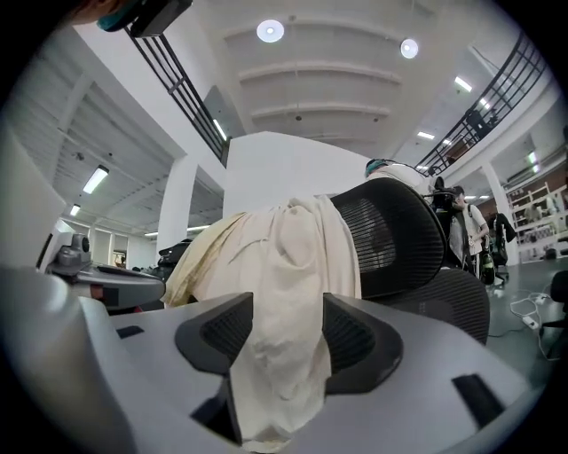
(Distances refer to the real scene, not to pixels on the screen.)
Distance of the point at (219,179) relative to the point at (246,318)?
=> 92.7 in
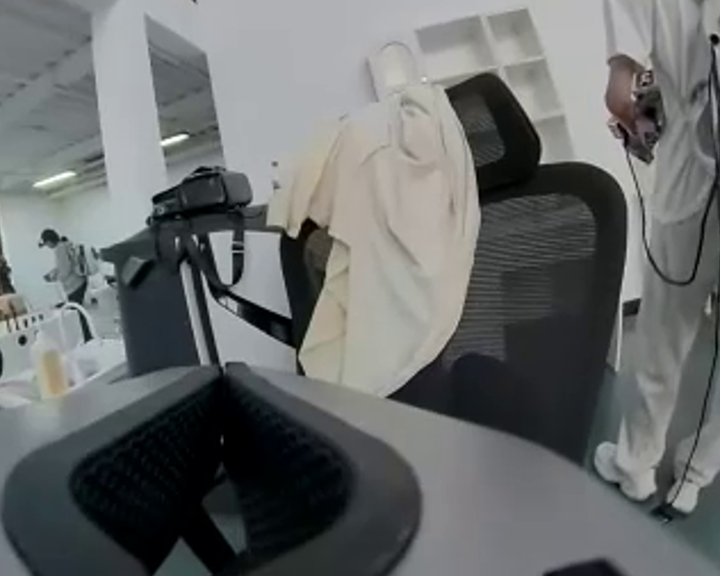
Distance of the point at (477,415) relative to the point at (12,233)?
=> 252.1 in
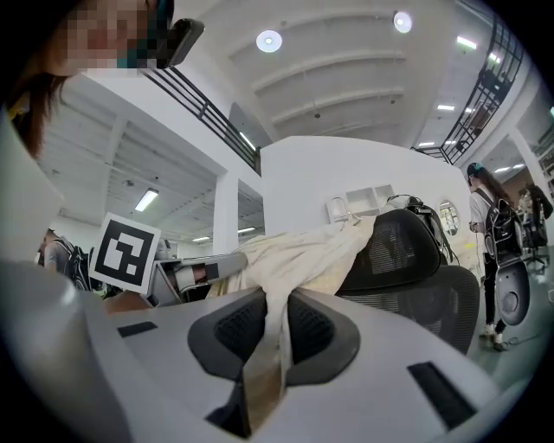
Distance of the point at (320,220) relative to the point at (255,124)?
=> 137.0 in
